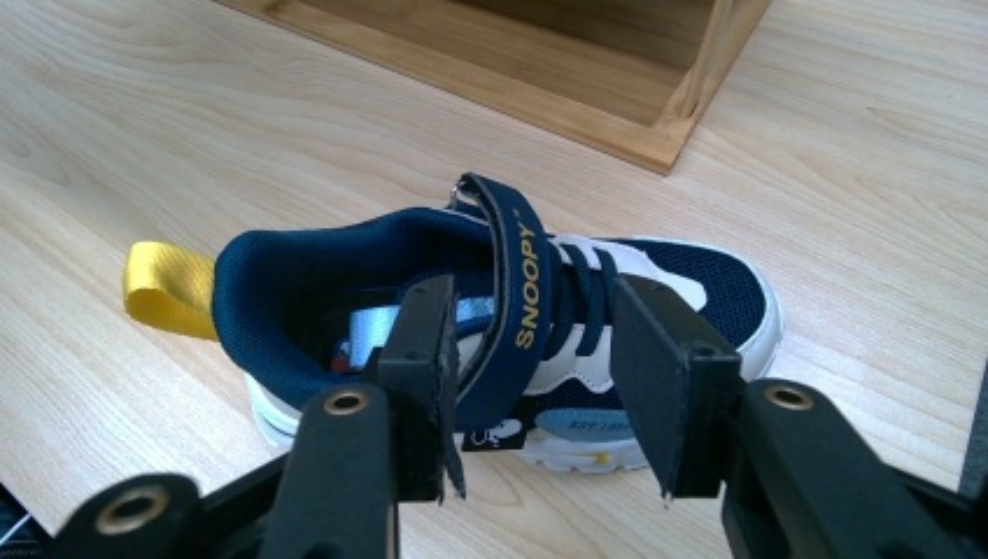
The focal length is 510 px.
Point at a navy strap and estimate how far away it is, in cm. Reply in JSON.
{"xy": [499, 371], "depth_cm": 14.9}
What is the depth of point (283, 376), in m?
0.152
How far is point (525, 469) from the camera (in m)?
0.214
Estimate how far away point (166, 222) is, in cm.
29.8
